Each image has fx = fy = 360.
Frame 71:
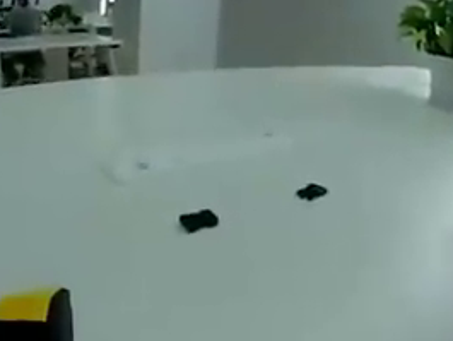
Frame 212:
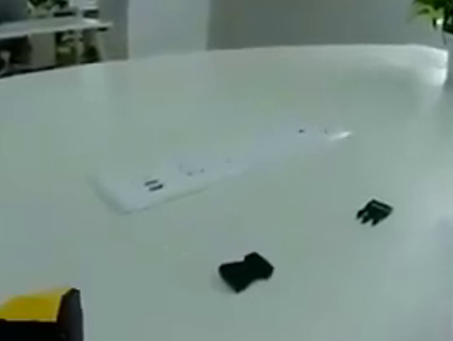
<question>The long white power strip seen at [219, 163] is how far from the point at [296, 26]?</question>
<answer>Approx. 2.706 metres.</answer>
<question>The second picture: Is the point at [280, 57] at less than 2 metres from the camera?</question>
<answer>Yes.</answer>
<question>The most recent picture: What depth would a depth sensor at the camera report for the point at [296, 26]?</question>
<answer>Approx. 2.739 metres.</answer>
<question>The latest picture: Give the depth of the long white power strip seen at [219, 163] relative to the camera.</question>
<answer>Approx. 0.356 metres.</answer>
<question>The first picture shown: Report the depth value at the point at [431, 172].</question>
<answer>Approx. 0.419 metres.</answer>
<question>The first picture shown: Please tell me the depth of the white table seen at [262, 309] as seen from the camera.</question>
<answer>Approx. 0.217 metres.</answer>
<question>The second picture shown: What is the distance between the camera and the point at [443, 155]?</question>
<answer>Approx. 0.384 metres.</answer>
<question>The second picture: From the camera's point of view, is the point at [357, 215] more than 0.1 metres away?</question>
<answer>Yes.</answer>
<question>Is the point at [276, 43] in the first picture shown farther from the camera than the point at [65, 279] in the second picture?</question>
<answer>Yes.</answer>
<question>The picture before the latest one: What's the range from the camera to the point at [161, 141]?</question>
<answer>Approx. 0.481 metres.</answer>
